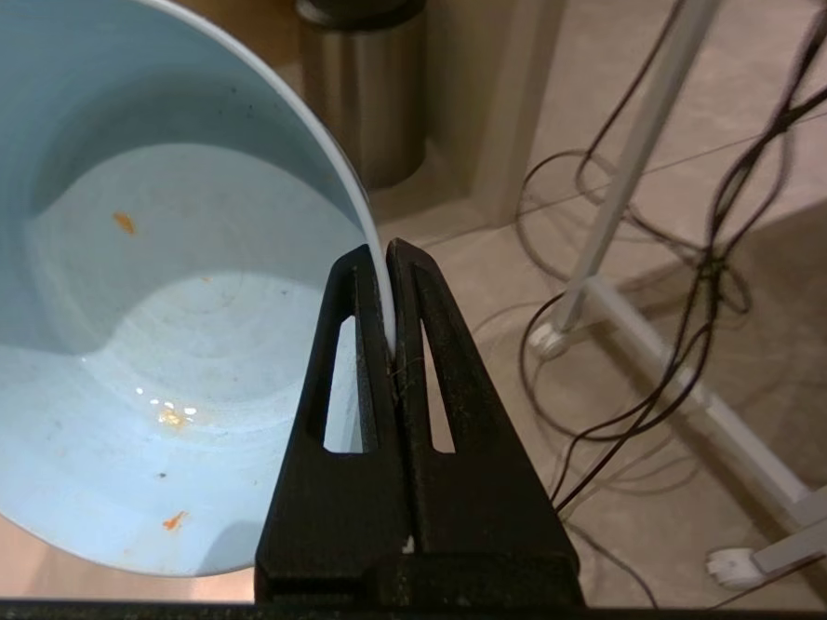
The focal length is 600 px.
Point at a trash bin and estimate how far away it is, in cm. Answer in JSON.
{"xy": [358, 6], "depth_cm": 89.3}
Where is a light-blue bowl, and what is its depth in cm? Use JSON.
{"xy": [102, 213], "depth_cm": 15.9}
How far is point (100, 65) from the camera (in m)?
0.13
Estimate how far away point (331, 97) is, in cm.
97.0
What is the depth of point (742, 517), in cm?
73.0
